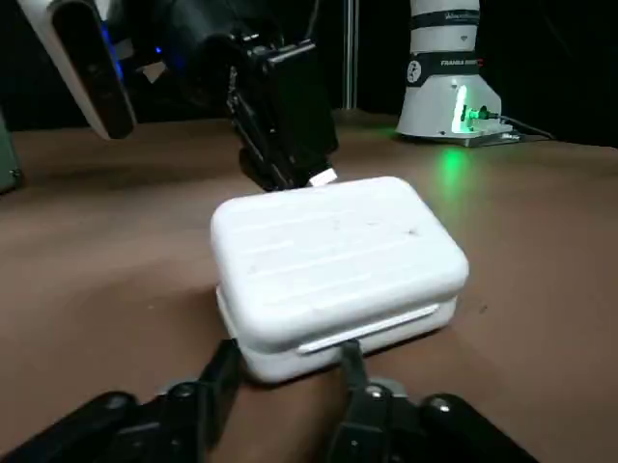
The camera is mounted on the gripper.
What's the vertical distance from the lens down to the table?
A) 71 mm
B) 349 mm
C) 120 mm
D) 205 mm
C
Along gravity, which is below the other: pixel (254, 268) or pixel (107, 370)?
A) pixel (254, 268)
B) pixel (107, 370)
B
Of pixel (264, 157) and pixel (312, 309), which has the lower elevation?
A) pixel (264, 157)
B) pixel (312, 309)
B
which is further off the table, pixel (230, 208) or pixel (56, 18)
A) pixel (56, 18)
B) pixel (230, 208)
A
